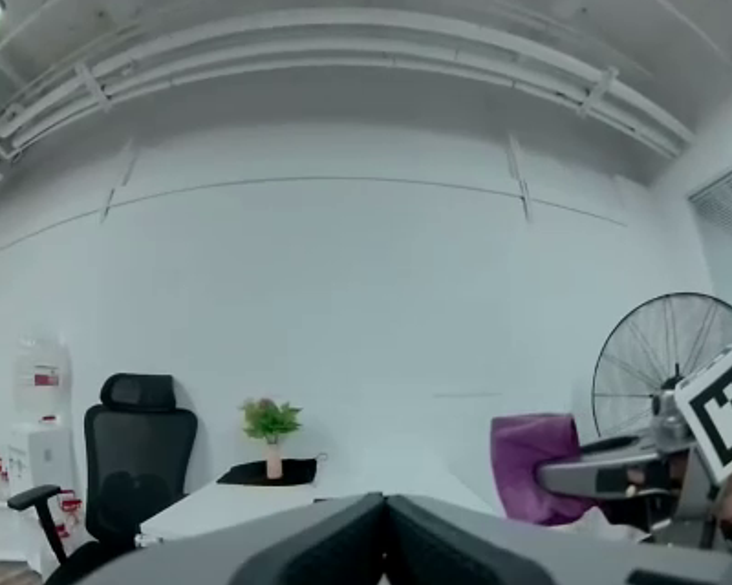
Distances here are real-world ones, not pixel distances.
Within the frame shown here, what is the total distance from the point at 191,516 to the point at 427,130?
2.09 meters

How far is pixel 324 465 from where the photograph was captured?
97.6 cm

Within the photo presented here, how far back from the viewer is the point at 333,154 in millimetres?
1532

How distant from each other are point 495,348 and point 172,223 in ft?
5.76

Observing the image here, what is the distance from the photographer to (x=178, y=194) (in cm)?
144.0

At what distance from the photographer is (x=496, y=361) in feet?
3.73

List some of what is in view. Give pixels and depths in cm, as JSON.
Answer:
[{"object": "cloth", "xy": [531, 461], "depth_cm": 17.2}]

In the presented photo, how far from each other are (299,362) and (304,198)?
0.82 meters

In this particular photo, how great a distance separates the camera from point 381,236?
134.2 centimetres

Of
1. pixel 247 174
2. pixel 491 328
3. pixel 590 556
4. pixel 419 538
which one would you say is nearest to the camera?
pixel 590 556

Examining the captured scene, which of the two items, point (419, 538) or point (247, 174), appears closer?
point (419, 538)

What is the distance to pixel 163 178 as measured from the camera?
1489mm

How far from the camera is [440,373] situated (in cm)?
111.3

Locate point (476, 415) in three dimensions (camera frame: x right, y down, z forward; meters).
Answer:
(0.482, 0.523, 1.049)

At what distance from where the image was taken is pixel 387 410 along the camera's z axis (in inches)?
41.61

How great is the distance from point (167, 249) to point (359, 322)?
42.46 inches

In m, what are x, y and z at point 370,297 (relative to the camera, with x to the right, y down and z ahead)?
(0.020, 0.019, 1.230)

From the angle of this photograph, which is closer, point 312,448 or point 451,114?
point 312,448
